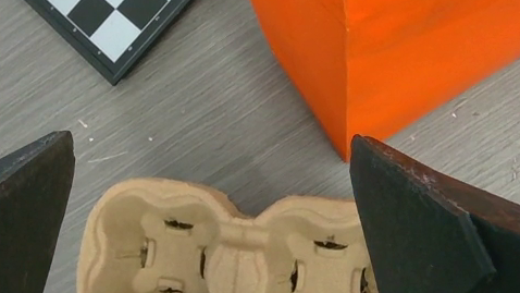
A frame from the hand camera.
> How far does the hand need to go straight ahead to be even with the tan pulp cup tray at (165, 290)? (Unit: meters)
0.023 m
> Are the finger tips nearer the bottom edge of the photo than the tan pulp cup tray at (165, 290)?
no
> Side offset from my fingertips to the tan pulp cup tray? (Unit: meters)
0.035 m left
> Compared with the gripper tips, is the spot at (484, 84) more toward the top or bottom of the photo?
top
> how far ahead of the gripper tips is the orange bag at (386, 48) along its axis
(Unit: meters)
0.027 m
